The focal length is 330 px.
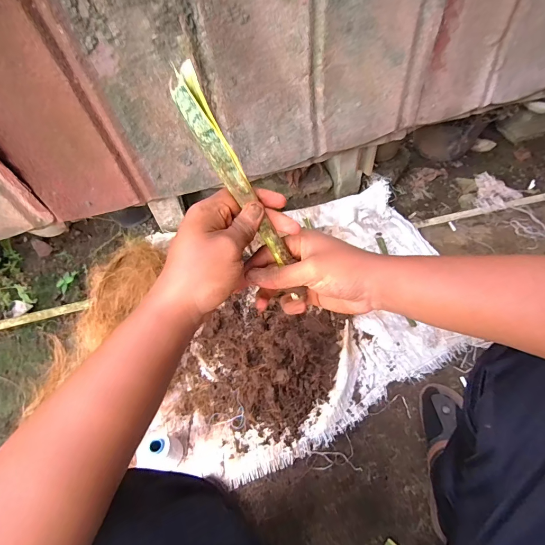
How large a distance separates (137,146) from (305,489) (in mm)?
728

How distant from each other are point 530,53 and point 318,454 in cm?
95.5

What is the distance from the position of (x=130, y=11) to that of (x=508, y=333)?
0.606 metres

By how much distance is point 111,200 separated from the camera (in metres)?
0.679

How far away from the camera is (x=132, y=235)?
898 millimetres

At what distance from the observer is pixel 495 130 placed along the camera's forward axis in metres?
1.062

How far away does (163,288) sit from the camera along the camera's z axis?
0.251 meters

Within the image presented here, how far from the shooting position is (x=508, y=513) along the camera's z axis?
287mm

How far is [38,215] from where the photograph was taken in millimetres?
658

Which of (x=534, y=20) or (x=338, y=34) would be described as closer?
(x=338, y=34)

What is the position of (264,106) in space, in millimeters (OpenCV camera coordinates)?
(-15, -321, 631)

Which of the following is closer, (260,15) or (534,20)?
(260,15)

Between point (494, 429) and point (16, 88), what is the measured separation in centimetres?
75.9

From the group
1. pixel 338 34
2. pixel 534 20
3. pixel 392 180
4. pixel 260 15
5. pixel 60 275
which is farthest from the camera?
pixel 392 180

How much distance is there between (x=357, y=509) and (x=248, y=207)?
2.037 ft

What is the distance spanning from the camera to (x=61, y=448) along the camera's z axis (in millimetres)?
200

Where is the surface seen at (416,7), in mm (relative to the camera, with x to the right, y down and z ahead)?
(246, -453, 558)

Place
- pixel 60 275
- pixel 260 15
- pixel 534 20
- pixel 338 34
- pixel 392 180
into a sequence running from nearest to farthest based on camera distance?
pixel 260 15 < pixel 338 34 < pixel 534 20 < pixel 60 275 < pixel 392 180

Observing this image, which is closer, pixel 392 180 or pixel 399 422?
pixel 399 422

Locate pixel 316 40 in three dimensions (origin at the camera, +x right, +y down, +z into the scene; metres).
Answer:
(0.075, -0.401, 0.564)

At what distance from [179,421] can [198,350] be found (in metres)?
0.154

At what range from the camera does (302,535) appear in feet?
1.951

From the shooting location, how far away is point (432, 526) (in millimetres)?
583
